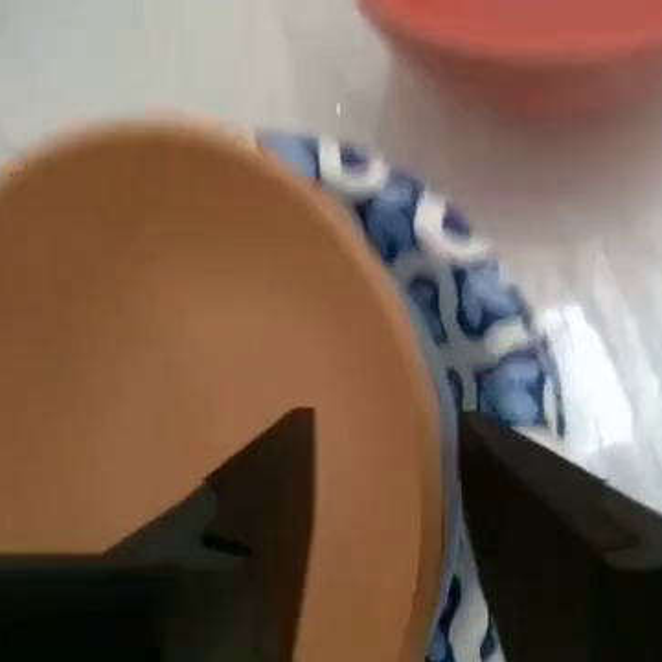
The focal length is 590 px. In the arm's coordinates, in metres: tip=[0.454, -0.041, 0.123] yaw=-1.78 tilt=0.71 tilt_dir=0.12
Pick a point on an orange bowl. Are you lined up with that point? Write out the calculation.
Orange bowl: pixel (129, 368)
Going straight down, the gripper lands at: (438, 474)
Offset right in the image ≈ -0.084 m
Offset up in the image ≈ 0.029 m
Image right, in the arm's axes = (cos(yaw), sin(yaw)) = (cos(-1.78), sin(-1.78)) = (-0.208, -0.978)
Image up, in the arm's axes = (-sin(yaw), cos(yaw)) = (0.978, -0.208)
Move = offset right * image right + offset up * image up = -0.084 * (-0.208, -0.978) + 0.029 * (0.978, -0.208) = (0.046, 0.076) m
Target = tip + move = (0.454, -0.041) + (0.046, 0.076) = (0.500, 0.035) m
Length of the move = sqrt(0.046^2 + 0.076^2) = 0.089 m
Lined up (within 0.02 m)? 0.089 >= 0.02, so no
